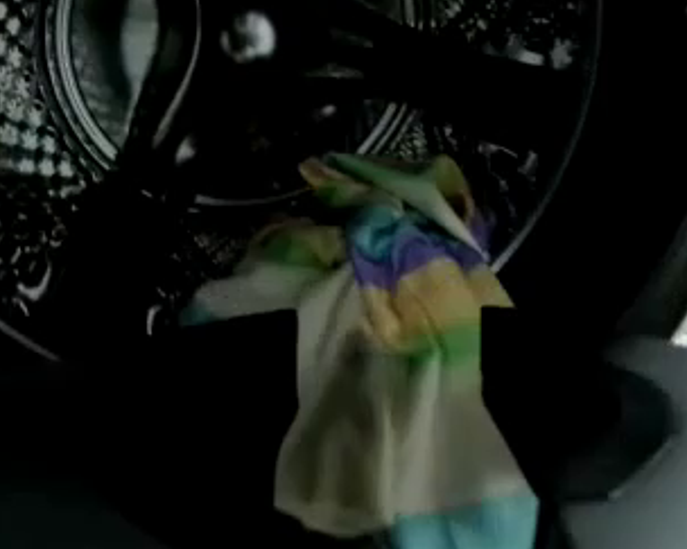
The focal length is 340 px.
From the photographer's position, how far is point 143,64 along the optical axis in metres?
0.344

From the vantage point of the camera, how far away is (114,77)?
34.8 cm

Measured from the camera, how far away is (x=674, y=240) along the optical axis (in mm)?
123

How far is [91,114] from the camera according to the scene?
1.215ft

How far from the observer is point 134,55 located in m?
0.334

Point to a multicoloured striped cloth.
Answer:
[376,412]

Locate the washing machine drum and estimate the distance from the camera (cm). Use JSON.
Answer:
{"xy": [227, 5], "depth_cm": 34.3}

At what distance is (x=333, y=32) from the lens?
0.402 m

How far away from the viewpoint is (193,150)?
0.452 meters
